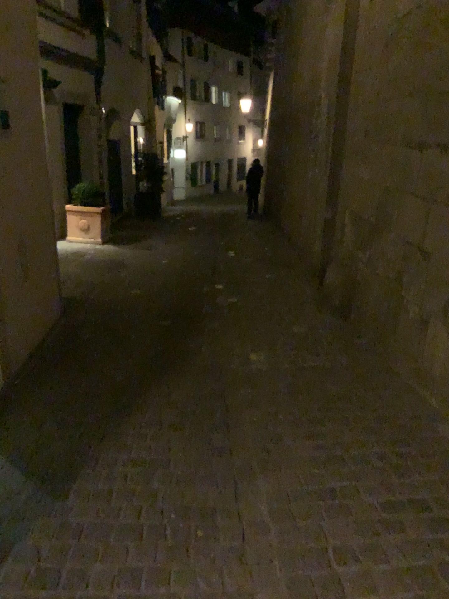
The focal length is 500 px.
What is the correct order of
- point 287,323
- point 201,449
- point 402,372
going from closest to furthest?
point 201,449 → point 402,372 → point 287,323

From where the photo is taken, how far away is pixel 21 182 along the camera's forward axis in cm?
309

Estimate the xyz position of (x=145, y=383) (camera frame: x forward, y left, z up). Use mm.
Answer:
(3094, 486, -562)

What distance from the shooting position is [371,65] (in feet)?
13.2

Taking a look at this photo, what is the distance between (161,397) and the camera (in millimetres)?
2930

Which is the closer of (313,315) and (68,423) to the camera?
(68,423)

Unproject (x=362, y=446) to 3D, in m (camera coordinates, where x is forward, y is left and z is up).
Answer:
(2.46, -0.68, -0.76)

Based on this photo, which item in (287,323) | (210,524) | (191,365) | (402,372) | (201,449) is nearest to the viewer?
(210,524)

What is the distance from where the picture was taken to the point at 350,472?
227 cm

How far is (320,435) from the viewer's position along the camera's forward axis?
8.43 feet

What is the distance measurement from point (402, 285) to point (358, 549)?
6.16ft

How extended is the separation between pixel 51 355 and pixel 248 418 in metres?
1.48

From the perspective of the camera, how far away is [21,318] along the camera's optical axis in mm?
3088

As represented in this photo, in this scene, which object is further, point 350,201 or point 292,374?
point 350,201

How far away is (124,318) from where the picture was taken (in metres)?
4.28

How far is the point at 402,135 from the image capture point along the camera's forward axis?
333 centimetres

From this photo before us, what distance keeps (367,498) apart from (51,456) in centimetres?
142

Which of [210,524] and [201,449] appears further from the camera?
[201,449]

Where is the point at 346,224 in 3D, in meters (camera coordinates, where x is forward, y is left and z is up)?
(4.36, -1.07, 0.60)

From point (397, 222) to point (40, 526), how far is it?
8.96 feet

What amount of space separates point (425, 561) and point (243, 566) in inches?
25.8

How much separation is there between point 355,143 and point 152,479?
11.2ft

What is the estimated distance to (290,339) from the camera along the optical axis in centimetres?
390
